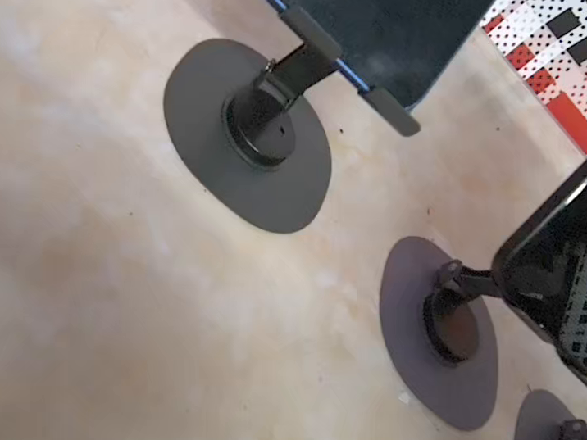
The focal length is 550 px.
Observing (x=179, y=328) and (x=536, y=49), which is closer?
(x=179, y=328)

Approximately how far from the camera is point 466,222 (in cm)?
32.2

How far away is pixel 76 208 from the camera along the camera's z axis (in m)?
0.172

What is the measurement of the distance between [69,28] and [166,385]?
0.404ft

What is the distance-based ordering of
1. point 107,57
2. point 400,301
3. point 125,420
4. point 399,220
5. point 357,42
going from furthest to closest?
1. point 399,220
2. point 400,301
3. point 107,57
4. point 357,42
5. point 125,420

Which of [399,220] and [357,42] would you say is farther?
[399,220]

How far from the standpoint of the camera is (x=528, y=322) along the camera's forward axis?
0.681 feet

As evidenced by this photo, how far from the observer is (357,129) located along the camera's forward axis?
28.9 cm

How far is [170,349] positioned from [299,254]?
2.85 inches

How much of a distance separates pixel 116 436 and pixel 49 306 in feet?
0.130

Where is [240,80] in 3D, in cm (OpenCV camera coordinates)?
(-2.4, -5.7, 24.3)

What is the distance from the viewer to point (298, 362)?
0.207 m

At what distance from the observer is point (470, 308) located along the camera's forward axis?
28.3 cm

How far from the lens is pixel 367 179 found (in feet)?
0.911

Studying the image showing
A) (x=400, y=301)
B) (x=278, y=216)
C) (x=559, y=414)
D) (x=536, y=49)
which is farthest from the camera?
(x=536, y=49)

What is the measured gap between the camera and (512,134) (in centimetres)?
41.2

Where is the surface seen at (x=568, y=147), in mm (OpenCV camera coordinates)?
(229, -57, 477)

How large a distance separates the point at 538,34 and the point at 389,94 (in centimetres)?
39.3

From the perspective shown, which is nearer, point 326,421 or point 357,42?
point 357,42

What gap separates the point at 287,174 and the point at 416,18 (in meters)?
0.083

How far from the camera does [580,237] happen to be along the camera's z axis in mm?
199

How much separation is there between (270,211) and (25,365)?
109 millimetres

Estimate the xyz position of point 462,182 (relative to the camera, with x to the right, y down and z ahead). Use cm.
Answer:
(10.0, -2.1, 33.7)
